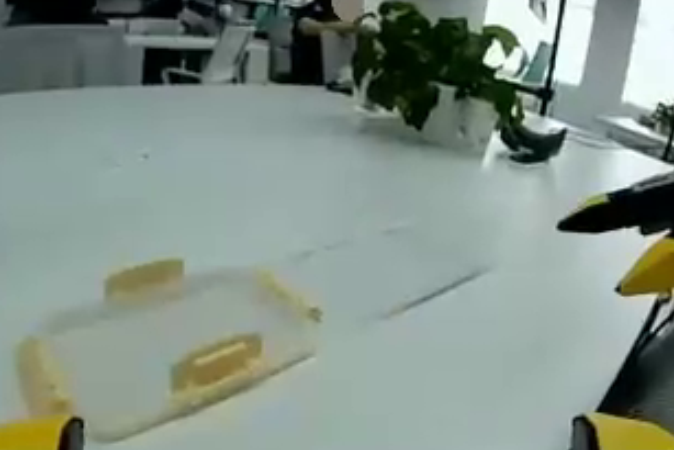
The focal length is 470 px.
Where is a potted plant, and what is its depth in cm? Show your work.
Location: (418, 69)
Edges: (353, 55), (517, 97)
Size in pixels = √((517 - 353)² + (97 - 55)²) = 169 px
True size ≈ 34.8 cm
Depth = focal length · true size / size in pixels = 470 · 34.8 / 169 = 96.8 cm
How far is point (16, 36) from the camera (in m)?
1.162
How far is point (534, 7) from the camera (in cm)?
201.3
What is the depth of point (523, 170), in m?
0.870
